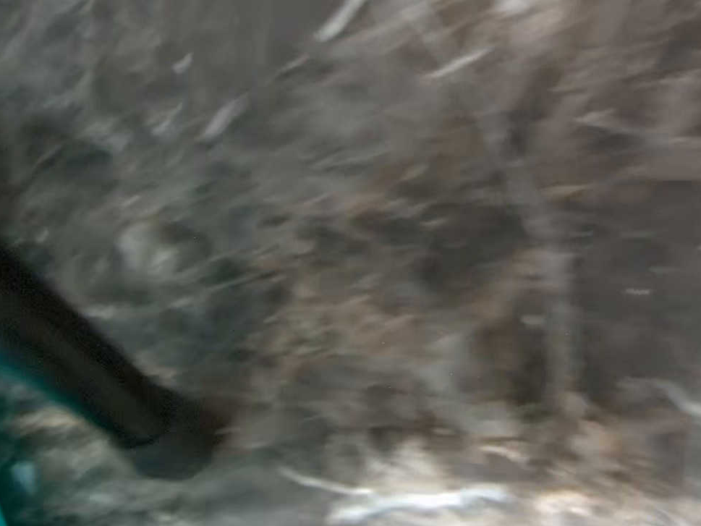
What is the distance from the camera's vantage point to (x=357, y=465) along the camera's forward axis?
13.0 cm

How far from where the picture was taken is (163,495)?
5.61 inches

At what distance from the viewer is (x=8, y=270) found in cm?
8.0

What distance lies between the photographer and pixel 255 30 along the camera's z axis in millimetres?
141

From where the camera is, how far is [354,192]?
13.2 cm

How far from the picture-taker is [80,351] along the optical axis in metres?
0.093

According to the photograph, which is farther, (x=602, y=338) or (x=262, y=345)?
(x=262, y=345)

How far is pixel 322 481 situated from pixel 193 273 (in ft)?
0.201

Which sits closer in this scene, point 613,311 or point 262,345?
point 613,311

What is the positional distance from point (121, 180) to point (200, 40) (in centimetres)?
4.0

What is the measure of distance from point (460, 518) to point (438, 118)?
9.8 cm

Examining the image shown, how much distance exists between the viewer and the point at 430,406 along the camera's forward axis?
0.125 meters

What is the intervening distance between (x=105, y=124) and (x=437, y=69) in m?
0.087

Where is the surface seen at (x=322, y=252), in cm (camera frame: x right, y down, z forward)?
(-0.6, -0.2, 13.4)

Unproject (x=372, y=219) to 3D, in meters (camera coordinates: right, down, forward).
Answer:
(0.007, -0.010, 0.131)

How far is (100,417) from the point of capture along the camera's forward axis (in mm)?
104

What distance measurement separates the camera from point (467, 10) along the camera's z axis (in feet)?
0.415

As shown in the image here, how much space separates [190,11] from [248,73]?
2.1 cm

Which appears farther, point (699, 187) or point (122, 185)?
point (122, 185)

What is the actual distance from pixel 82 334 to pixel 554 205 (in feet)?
0.333

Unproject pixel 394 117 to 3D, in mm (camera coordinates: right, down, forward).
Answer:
(13, -35, 130)
